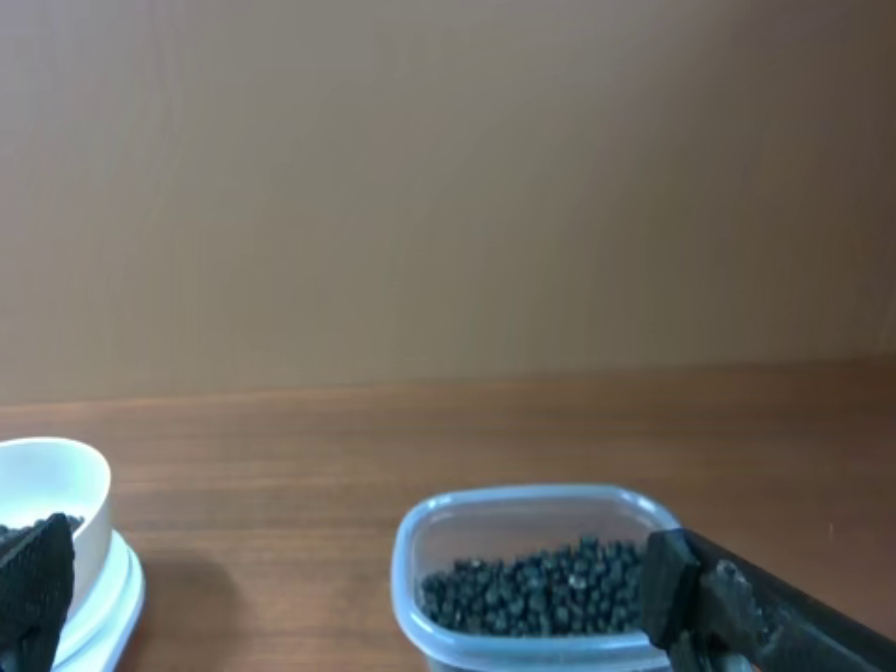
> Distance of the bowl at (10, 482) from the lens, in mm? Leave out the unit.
423
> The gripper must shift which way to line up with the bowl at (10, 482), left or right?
left
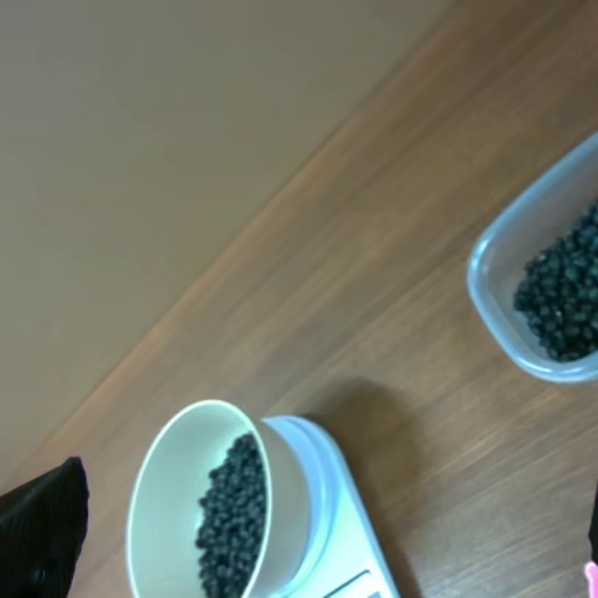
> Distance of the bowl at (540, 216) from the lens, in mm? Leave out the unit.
340
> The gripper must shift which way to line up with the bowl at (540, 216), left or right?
right
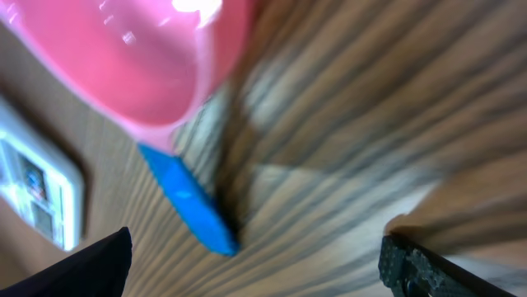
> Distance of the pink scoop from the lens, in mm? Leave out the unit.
95
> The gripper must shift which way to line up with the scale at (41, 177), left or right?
left
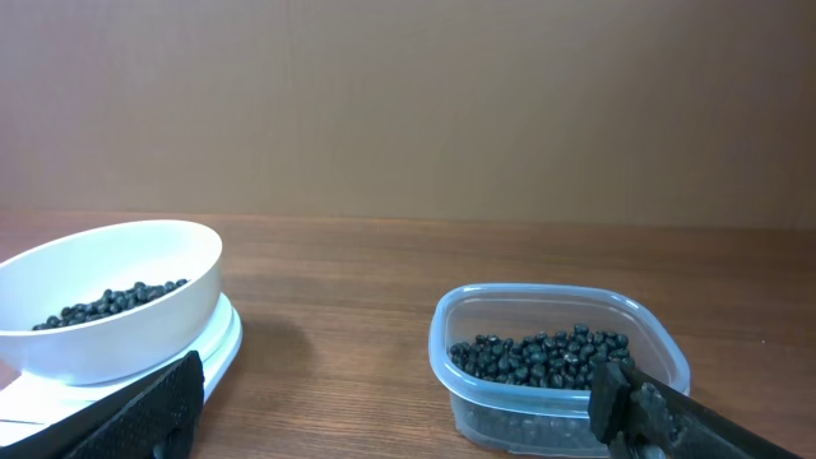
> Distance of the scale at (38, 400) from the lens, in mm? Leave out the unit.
295
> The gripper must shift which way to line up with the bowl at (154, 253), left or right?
left
